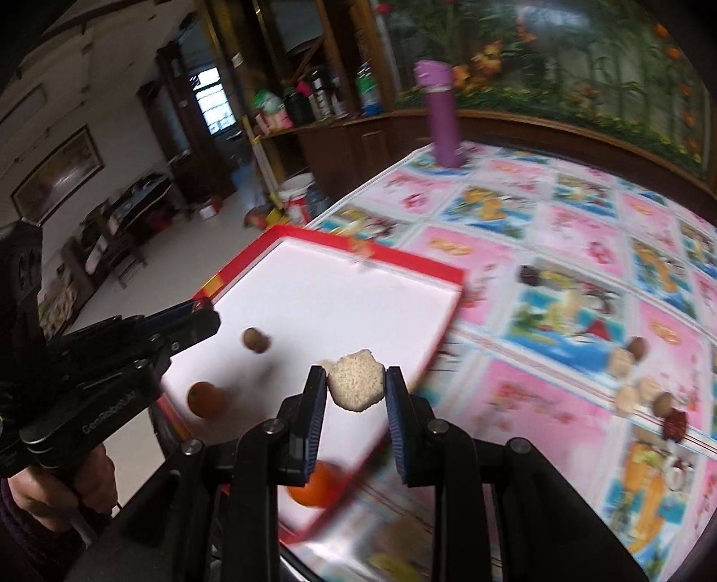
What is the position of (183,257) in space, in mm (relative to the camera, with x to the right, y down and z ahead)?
(-1651, -438, 2269)

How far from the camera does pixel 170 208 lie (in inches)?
127.52

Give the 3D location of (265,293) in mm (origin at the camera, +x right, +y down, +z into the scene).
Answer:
(-103, -10, 305)

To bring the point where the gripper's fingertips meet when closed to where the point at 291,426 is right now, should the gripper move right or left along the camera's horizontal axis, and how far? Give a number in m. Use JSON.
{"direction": "left", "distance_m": 0.021}

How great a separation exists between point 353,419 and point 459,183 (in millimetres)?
407

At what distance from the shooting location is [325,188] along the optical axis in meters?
1.704

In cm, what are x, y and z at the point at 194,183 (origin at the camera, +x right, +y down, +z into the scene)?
(-232.9, -172.6, 322.9)

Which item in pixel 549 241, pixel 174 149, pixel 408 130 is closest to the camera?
pixel 549 241

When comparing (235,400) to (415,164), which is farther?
(415,164)

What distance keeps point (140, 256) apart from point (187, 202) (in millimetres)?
1417

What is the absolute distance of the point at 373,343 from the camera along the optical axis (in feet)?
0.764

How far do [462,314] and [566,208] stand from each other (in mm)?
281

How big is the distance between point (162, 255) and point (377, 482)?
3276 millimetres

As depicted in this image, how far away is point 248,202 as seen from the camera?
277.3 centimetres

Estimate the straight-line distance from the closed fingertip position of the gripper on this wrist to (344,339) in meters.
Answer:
0.113

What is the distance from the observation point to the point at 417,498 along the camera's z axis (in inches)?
5.61

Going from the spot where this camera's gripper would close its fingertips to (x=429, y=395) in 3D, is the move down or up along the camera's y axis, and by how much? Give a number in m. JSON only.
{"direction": "down", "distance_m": 0.033}

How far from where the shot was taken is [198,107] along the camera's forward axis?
237.6 centimetres

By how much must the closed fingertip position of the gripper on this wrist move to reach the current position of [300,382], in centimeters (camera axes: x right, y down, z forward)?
(-4.6, 2.9, 8.9)

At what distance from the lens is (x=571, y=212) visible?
0.302 meters

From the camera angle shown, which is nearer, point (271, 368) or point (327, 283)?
point (271, 368)

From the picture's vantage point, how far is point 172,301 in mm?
1790

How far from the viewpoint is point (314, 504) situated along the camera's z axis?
0.425ft

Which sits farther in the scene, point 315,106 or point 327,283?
point 315,106

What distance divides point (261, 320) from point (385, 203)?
26.2 cm

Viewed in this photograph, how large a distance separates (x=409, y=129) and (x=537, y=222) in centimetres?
120.1

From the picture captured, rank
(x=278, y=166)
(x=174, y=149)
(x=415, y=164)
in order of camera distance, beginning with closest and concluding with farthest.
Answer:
(x=415, y=164)
(x=278, y=166)
(x=174, y=149)
